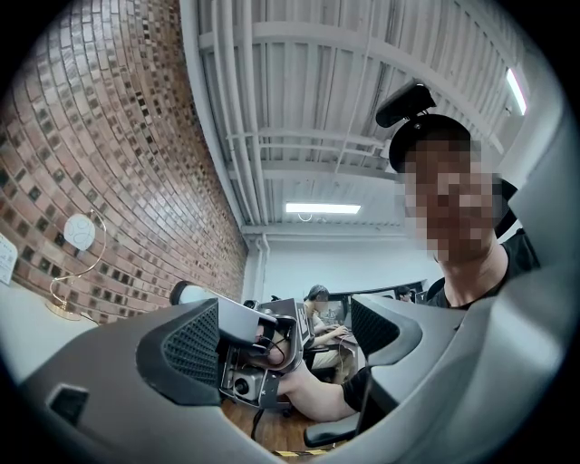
Prompt: What's the depth to point 351,139? Answer in m. Digits only.
Response: 1.44

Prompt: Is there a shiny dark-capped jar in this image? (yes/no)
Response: No

Prompt: Which is closer to the camera if you compare point 184,241 and point 368,204?
Response: point 184,241

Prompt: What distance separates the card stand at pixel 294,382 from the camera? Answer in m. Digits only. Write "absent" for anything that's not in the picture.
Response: absent

Prompt: Less than 3 m between the lens and the person at pixel 316,295? (yes/no)
Write "absent" for anything that's not in the picture.
Response: Yes

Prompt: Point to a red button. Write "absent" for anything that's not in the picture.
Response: absent

